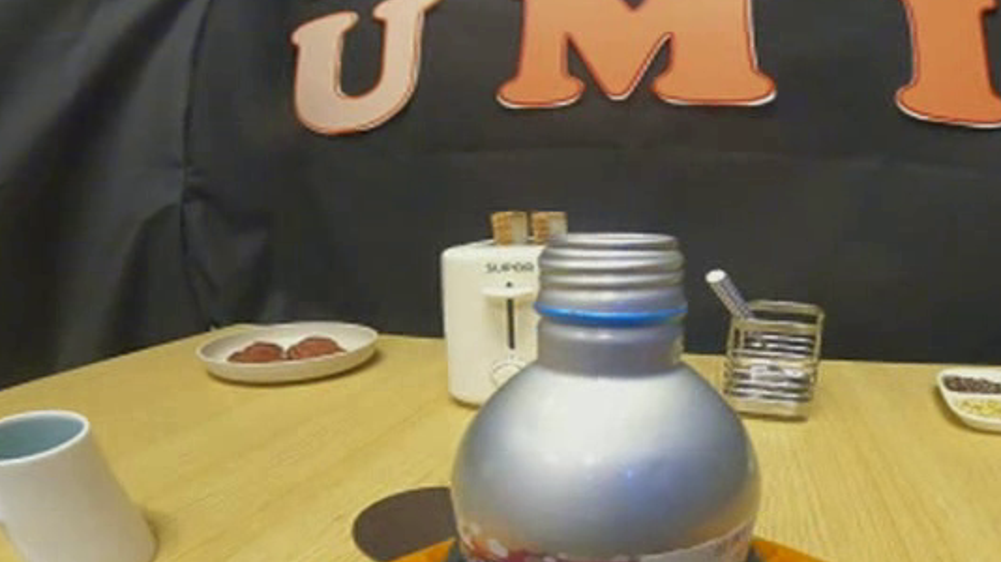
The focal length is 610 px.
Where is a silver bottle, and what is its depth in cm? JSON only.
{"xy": [606, 473], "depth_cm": 10.5}
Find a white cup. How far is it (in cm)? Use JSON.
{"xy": [89, 538], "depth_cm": 18.3}
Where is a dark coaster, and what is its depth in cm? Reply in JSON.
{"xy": [405, 519], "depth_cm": 30.4}
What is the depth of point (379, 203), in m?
0.855
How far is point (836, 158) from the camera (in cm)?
68.9
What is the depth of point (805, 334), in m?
0.488
